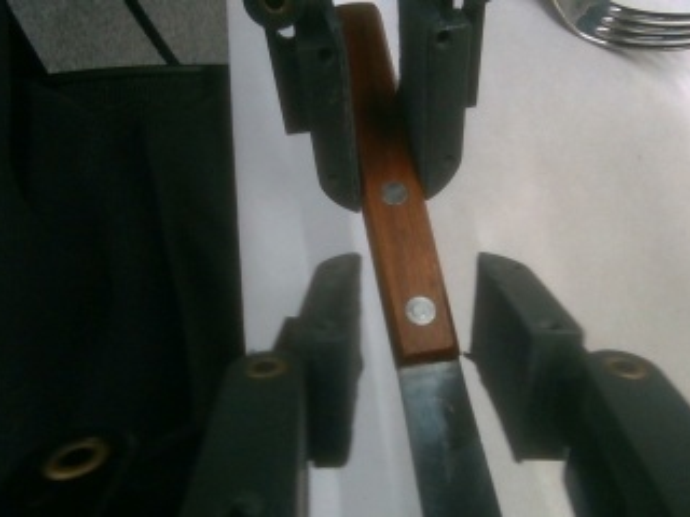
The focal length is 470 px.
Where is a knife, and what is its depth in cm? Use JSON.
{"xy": [410, 283], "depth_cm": 9.7}
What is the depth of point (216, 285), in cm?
19.2
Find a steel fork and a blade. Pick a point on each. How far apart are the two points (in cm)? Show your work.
Steel fork: pixel (641, 24), depth ≈ 18.8 cm
Blade: pixel (449, 442), depth ≈ 8.8 cm
Difference in the image plane ≈ 15.9 cm
Depth difference = 18.8 - 8.8 = 10.0 cm
Total distance = √(difference in the image plane² + depth difference²) = √(15.9² + 10.0²) = 18.8 cm
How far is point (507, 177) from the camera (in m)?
0.165
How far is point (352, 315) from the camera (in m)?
0.081
